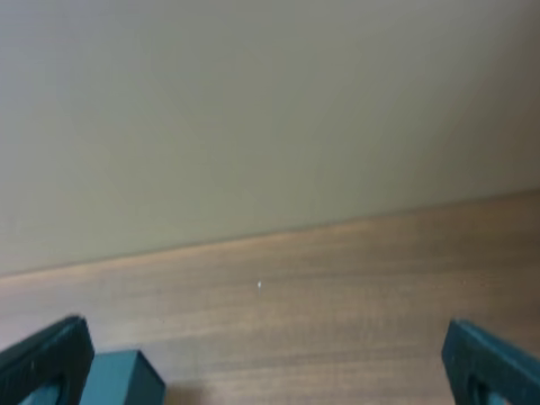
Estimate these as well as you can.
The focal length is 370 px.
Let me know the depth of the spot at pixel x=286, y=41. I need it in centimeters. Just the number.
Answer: 44.0
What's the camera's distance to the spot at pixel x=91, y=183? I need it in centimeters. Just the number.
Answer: 56.2
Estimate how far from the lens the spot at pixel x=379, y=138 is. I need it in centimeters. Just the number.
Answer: 52.3
